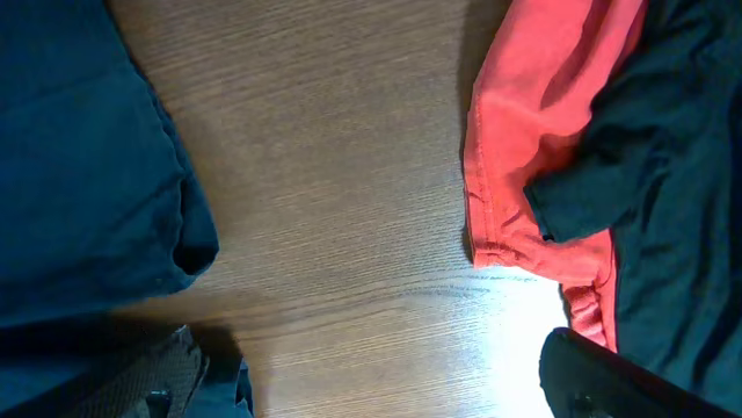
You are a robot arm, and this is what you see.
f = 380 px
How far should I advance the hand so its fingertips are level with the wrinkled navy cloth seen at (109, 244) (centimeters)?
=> 15.7 centimeters
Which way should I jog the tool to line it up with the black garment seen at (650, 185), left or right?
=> right
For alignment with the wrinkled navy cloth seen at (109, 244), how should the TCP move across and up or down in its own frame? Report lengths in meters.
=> left by 0.184 meters, down by 0.062 meters
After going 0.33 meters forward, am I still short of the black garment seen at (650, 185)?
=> no
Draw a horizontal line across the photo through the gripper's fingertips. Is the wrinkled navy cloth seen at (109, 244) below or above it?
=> above
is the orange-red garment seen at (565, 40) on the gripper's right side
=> yes
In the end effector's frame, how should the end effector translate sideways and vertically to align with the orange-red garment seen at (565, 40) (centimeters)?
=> right by 10.4 centimeters, up by 7.0 centimeters
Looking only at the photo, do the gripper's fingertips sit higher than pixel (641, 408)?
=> yes
